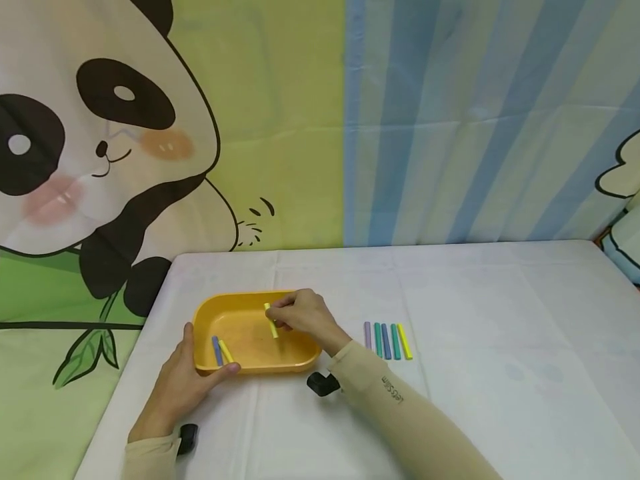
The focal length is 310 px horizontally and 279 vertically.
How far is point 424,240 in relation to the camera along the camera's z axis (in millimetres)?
787

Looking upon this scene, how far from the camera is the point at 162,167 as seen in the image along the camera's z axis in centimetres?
59.0

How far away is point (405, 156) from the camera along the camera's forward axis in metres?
0.574

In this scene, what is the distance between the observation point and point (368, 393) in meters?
0.404

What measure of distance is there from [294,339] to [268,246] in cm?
27.7

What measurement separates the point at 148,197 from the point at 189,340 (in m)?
0.336

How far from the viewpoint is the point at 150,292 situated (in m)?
0.675

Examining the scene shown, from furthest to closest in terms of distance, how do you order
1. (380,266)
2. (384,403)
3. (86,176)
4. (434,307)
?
(380,266) > (434,307) > (86,176) > (384,403)

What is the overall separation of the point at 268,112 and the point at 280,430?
0.570m

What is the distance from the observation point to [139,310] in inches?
24.91

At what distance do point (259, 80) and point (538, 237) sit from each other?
73.6 cm

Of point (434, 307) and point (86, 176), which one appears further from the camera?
point (434, 307)

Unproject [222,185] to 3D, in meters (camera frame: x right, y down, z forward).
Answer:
(-0.199, -0.123, 0.624)

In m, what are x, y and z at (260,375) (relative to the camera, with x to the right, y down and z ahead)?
(-0.107, 0.267, 0.549)

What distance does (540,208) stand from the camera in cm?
70.9

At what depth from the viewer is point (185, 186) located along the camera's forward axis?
63.2 centimetres

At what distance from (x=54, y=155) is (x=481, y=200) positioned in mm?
777

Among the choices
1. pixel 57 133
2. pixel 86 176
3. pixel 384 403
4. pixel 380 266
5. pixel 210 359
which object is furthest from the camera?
pixel 380 266

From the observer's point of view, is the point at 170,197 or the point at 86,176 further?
the point at 170,197

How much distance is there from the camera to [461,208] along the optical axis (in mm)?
696

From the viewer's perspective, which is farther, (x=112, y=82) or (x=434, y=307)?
(x=434, y=307)

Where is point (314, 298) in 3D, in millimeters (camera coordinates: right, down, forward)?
(-9, 104, 496)

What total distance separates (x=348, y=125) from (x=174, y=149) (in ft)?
1.057
